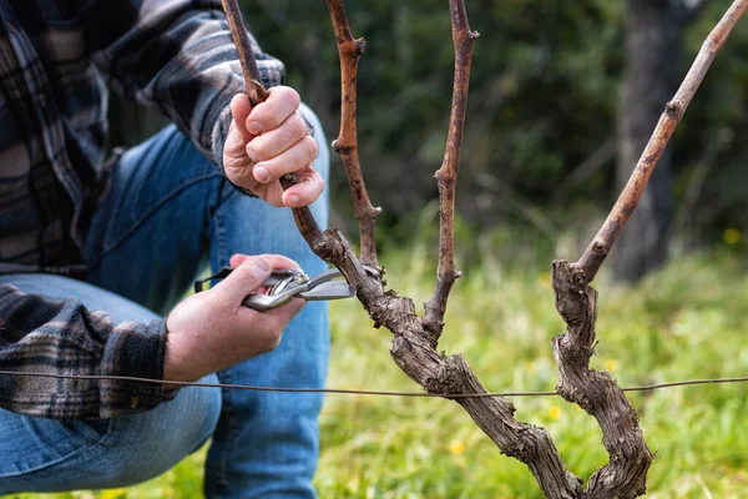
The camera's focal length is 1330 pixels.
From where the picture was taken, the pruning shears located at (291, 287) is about 1.47 m away.
